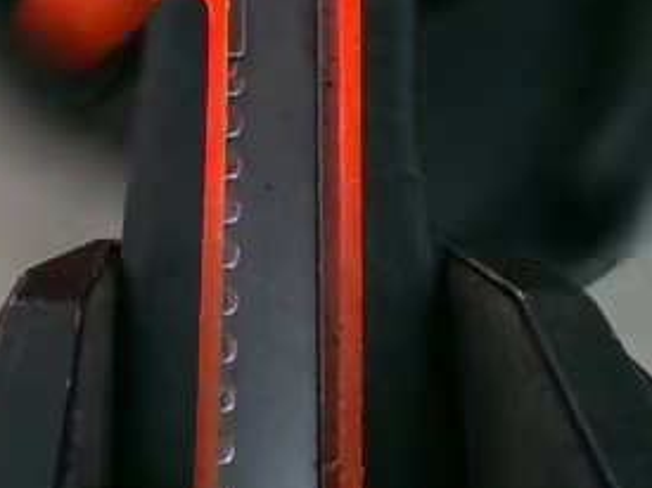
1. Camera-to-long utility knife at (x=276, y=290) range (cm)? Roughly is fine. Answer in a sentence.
Looking through the camera, the long utility knife at (x=276, y=290) is about 9 cm away.
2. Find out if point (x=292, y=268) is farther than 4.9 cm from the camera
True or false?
True.
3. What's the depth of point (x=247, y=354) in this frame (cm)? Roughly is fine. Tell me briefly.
Looking through the camera, point (x=247, y=354) is about 8 cm away.
